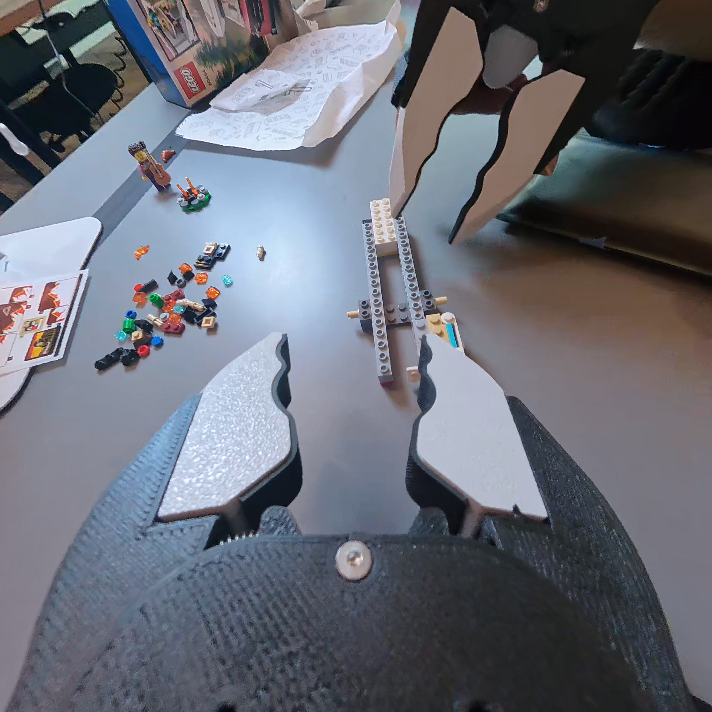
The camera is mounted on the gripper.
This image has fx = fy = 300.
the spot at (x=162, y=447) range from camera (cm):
7.4
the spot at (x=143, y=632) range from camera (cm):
4.2
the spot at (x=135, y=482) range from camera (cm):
6.5
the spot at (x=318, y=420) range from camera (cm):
17.8
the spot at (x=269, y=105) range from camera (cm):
36.7
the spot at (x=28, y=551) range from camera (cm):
17.1
